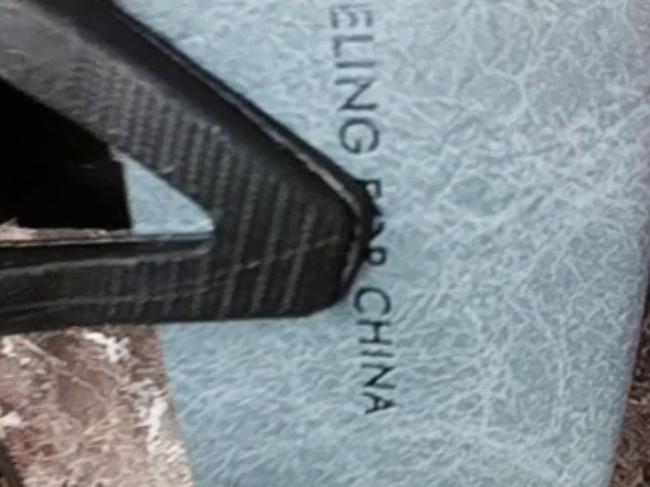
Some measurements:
Operator: Is the spot at pixel (x=424, y=472) nearer than 4 centimetres to the camera or not? Return JSON.
Robot: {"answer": false}
Operator: Range to the spot at pixel (x=469, y=100), in cm? Return JSON.
Robot: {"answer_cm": 6.6}
Operator: i need the depth for the spot at pixel (x=503, y=369)
I need it in cm. Return JSON.
Robot: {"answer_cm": 7.6}
Operator: How far are the spot at pixel (x=239, y=444) and the spot at pixel (x=503, y=369) from each other, in cm? Return JSON.
Robot: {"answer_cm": 4.2}
Operator: From the spot at pixel (x=114, y=227), how far is the spot at pixel (x=469, y=100), in cm? Return JSON.
Robot: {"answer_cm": 6.9}
Operator: Estimate the distance from the camera to the spot at pixel (x=444, y=287). I need it in cm. Return JSON.
Robot: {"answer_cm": 7.5}
Operator: What's the z-distance of the spot at pixel (x=239, y=444) from the camera, in cm? Return JSON.
Robot: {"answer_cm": 9.4}
Operator: I'm trying to tell which is farther from the camera, the spot at pixel (x=114, y=227) or the spot at pixel (x=560, y=202). Return JSON.
Robot: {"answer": "spot at pixel (x=114, y=227)"}
